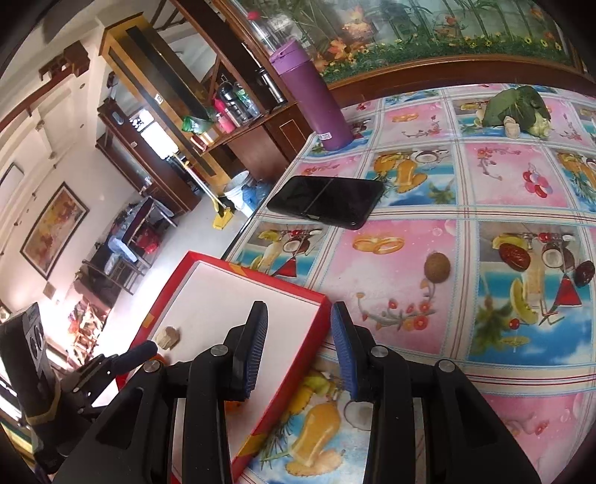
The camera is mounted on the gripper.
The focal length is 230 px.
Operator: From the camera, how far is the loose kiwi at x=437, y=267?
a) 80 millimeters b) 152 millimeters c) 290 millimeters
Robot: b
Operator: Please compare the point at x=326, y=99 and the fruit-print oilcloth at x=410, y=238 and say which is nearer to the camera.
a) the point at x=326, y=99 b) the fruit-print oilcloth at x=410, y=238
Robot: b
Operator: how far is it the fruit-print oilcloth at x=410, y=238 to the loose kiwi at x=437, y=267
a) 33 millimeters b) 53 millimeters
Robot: b
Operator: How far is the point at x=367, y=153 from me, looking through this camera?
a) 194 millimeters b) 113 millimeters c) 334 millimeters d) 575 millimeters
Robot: c
